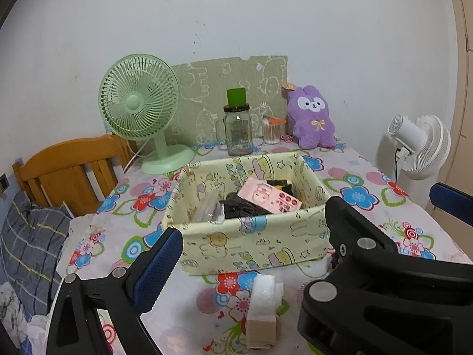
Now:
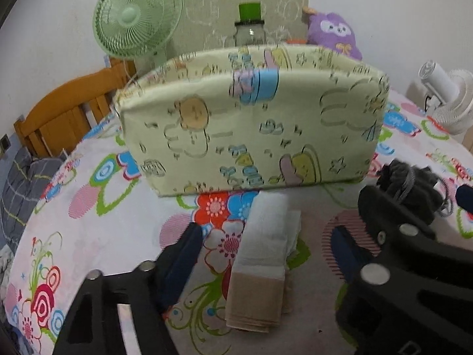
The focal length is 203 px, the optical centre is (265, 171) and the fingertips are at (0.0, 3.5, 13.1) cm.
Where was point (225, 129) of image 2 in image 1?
[236, 245]
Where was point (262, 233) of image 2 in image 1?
[262, 299]
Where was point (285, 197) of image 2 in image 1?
[273, 277]
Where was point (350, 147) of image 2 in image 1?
[311, 244]
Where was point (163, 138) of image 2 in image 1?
[198, 249]
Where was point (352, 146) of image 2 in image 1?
[313, 243]
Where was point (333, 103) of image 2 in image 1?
[298, 226]
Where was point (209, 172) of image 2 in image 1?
[225, 264]
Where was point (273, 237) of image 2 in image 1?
[268, 300]
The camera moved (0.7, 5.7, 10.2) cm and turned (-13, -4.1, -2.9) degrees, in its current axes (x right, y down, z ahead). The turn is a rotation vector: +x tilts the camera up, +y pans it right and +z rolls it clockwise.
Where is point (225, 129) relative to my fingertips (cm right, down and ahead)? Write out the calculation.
Same point in image 1: (236, 245)
Lens distortion: too large to triangulate
Depth ≈ 12.7 cm
Right of the camera = (x − centre x) × depth / focal length = (225 − 265) × 12.7 / 203 = -2.5 cm
Down from the camera = (y − centre y) × depth / focal length = (129 − 171) × 12.7 / 203 = -2.6 cm
Offset = (right, down, depth) − fingertips = (-2.5, -2.6, 12.7) − (0.0, 3.5, 13.1) = (-2.5, -6.1, -0.4) cm
Between the fingers? no
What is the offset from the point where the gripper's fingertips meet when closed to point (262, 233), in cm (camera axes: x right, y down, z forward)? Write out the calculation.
Same point in image 1: (262, 299)
Lens distortion: too large to triangulate
Depth ≈ 12.7 cm
Right of the camera = (x − centre x) × depth / focal length = (262 − 265) × 12.7 / 203 = -0.2 cm
Down from the camera = (y − centre y) × depth / focal length = (233 − 171) × 12.7 / 203 = 3.9 cm
Offset = (right, down, depth) − fingertips = (-0.2, 3.9, 12.7) − (0.0, 3.5, 13.1) = (-0.2, 0.4, -0.4) cm
Between the fingers? yes
